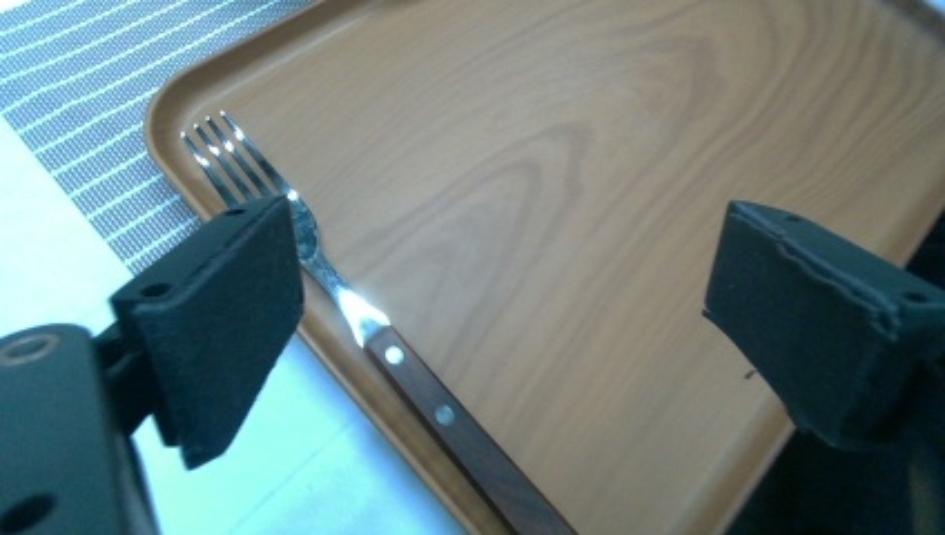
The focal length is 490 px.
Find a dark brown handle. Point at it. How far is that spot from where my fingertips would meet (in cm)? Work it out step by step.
Where the fingertips would meet: pixel (494, 246), depth ≈ 10.8 cm
Dark brown handle: pixel (509, 493), depth ≈ 15.9 cm
Ahead = object depth − fingertip depth = 15.9 − 10.8 = 5.1 cm
Right of the fingertips ≈ 0.7 cm
Down from the fingertips ≈ 7.9 cm
Straight-line distance = √(ahead² + right² + down²) = √(5.1² + 0.7² + 7.9²) = 9.4 cm
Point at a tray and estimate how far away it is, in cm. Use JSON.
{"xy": [515, 143], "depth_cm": 21.7}
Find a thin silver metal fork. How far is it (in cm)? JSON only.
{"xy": [250, 181], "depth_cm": 19.3}
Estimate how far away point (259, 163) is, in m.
0.196
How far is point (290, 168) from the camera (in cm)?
19.9
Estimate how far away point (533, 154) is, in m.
0.216
